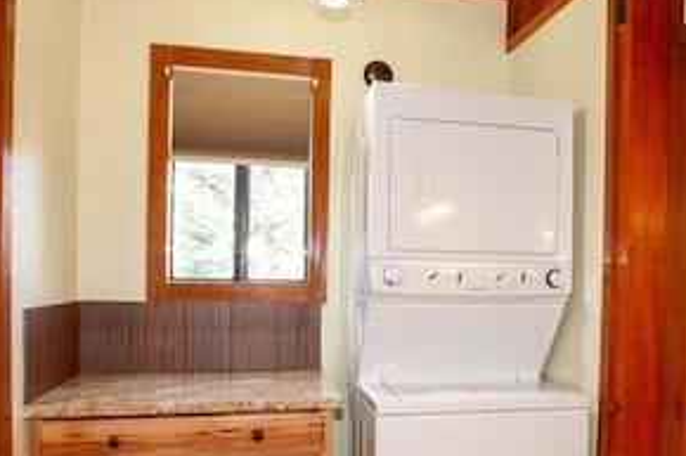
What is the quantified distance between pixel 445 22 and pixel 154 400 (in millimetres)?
1941

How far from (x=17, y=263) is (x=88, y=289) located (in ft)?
2.59

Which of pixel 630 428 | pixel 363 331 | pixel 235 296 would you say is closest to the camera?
pixel 630 428

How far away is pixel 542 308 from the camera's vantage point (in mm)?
2174

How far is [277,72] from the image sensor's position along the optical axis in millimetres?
2884

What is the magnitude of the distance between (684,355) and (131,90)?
2281 millimetres

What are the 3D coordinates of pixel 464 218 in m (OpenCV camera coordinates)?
(0.41, -0.03, 2.15)

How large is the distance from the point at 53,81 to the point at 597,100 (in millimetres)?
1779

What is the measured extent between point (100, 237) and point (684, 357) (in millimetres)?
2205

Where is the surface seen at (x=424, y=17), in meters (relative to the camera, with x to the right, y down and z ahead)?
(0.38, -0.90, 2.94)

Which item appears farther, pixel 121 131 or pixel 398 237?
pixel 121 131

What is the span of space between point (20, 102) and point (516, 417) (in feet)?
5.55

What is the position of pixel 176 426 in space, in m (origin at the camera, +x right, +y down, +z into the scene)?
(-0.51, 0.64, 2.16)

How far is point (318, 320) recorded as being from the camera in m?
2.81

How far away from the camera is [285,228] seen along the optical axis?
285 centimetres

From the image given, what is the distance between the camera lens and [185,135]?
2858mm

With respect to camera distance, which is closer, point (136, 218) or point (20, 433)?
point (20, 433)

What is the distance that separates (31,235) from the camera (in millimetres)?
2144

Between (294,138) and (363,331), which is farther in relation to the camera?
(294,138)

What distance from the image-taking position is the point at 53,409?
212 cm

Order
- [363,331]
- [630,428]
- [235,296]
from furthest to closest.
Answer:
[235,296], [363,331], [630,428]

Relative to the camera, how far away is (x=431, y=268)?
2122 mm

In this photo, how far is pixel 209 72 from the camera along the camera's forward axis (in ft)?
9.45
